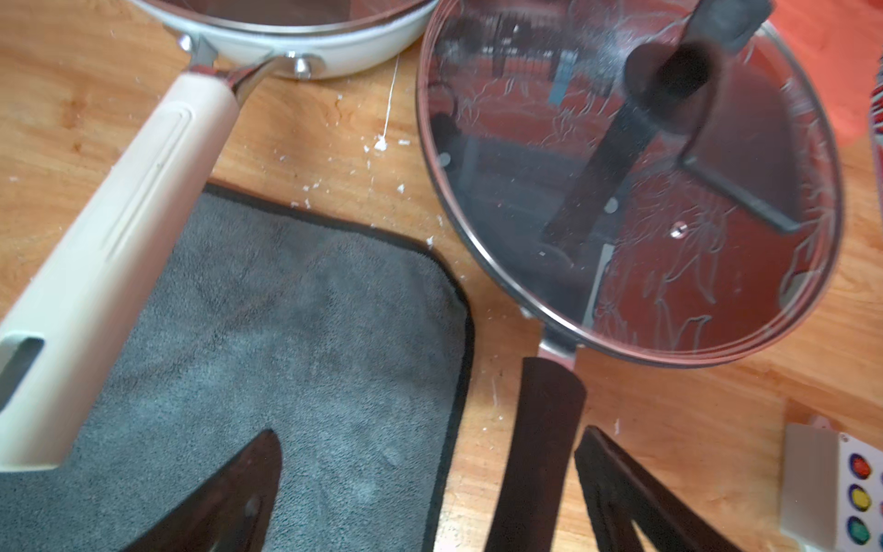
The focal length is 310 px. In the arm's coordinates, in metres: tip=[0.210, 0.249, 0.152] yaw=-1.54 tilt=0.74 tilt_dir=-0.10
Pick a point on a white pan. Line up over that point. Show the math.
White pan: pixel (363, 53)
Going straight down, the gripper lands at: (410, 395)
Gap right in the image ≈ -0.045 m
Gap up in the image ≈ 0.226 m
Image right, in the arm's axes = (cos(yaw), sin(yaw)) = (cos(-1.54), sin(-1.54)) = (0.031, -1.000)
Image up, in the arm's axes = (-sin(yaw), cos(yaw)) = (1.000, 0.031)
Move = gap right · image right + gap up · image up = -0.045 · (0.031, -1.000) + 0.226 · (1.000, 0.031) = (0.225, 0.052) m
Goal = tip + move = (0.210, 0.249) + (0.225, 0.052) = (0.435, 0.301) m
Length of the move = √(0.225² + 0.052²) = 0.231 m
Lined up before moving (within 0.02 m)? 0.231 ≥ 0.02, so no
